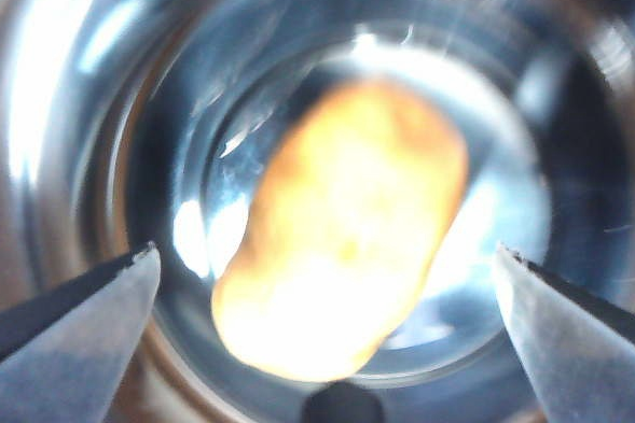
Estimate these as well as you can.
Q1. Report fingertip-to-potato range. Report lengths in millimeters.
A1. 23

